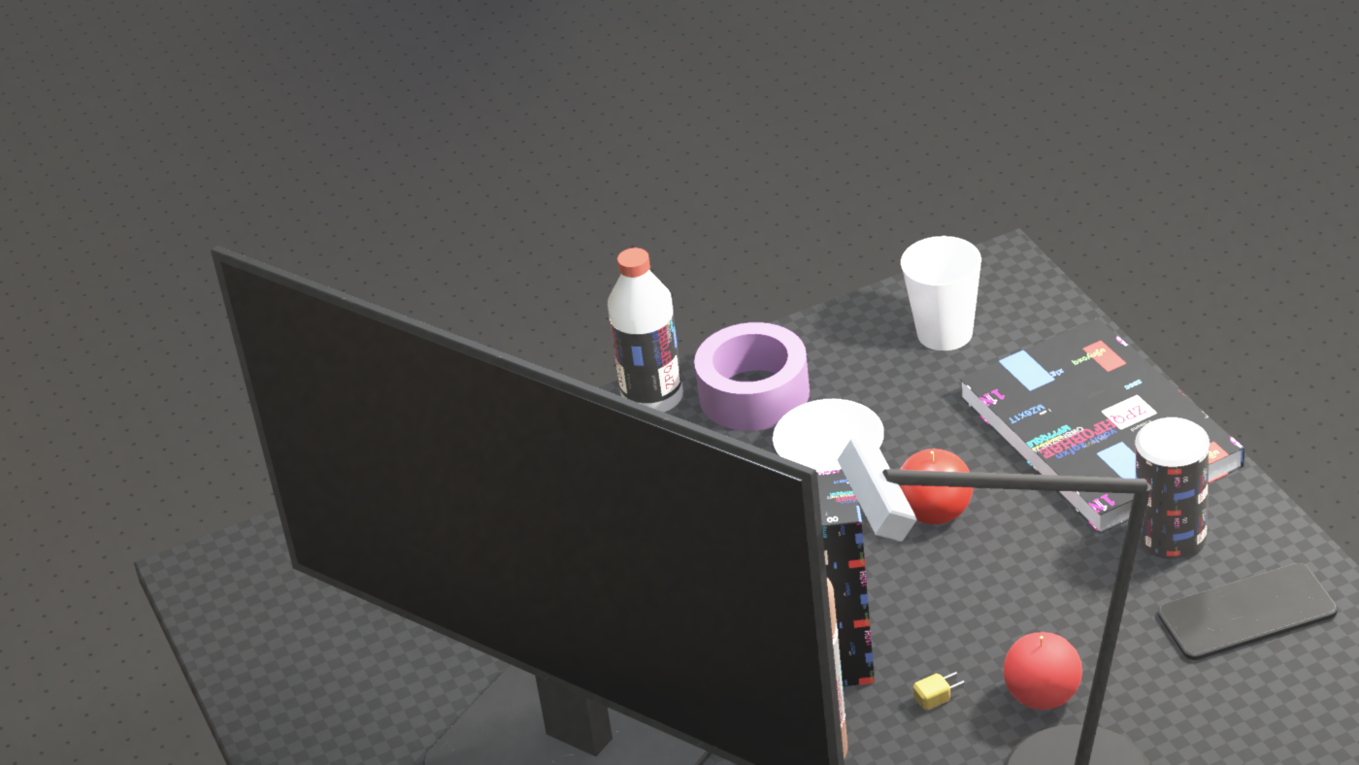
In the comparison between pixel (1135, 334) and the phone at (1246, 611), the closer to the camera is the phone at (1246, 611).
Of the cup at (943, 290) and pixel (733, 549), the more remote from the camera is the cup at (943, 290).
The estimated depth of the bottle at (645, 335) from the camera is 9 ft.
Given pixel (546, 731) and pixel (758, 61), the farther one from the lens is pixel (758, 61).
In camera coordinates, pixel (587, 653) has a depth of 8 ft.
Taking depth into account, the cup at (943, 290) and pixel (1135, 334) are 4 ft apart.
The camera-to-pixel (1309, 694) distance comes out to 8 ft.
